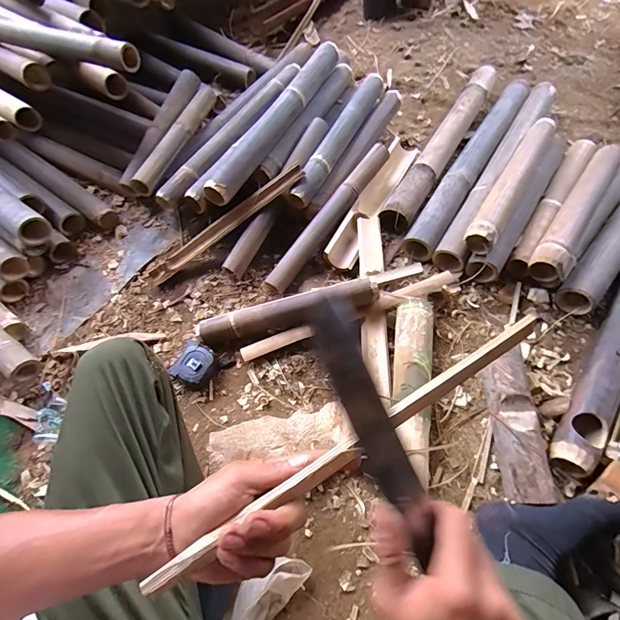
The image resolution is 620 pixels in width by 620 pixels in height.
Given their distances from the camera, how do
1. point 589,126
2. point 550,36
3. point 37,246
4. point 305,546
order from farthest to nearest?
1. point 550,36
2. point 589,126
3. point 37,246
4. point 305,546

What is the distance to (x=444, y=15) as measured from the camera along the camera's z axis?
136.6 centimetres

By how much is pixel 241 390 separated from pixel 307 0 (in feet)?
4.962

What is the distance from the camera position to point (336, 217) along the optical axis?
2.812 feet

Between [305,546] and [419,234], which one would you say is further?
[419,234]

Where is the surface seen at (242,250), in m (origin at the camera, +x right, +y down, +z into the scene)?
(-0.157, -0.138, 0.824)

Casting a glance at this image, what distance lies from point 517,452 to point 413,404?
410 mm

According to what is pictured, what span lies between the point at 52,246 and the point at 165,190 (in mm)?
305

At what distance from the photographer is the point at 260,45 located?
52.69 inches

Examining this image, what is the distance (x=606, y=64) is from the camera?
1.190 m

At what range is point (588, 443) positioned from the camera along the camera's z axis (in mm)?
587

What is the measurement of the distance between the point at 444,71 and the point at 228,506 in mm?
1463

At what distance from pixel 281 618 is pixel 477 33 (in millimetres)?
1801

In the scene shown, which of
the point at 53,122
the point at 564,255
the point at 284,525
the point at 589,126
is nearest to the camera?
the point at 284,525

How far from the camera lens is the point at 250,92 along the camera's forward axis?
1062 mm

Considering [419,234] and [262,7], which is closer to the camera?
[419,234]

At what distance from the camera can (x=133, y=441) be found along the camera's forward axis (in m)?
0.440

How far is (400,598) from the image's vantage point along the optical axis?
0.230 meters

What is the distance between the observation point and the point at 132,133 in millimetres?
1059

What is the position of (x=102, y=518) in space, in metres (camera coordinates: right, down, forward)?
(-0.170, 0.171, 0.290)

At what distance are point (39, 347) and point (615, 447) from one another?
3.671ft

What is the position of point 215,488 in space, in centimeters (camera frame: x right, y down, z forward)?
(-7.3, 13.8, 27.3)

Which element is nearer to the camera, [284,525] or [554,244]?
[284,525]
